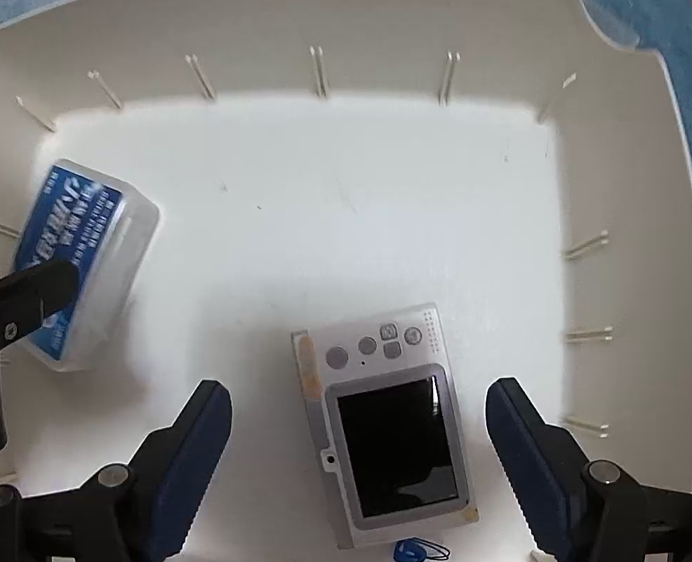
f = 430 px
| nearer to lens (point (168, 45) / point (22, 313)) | point (22, 313) |
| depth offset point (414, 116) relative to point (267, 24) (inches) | 1.6 |
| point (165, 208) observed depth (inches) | 7.6 |
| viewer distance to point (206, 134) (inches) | 7.8 |
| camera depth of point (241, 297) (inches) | 7.2 |
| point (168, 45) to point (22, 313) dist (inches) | 5.1 |
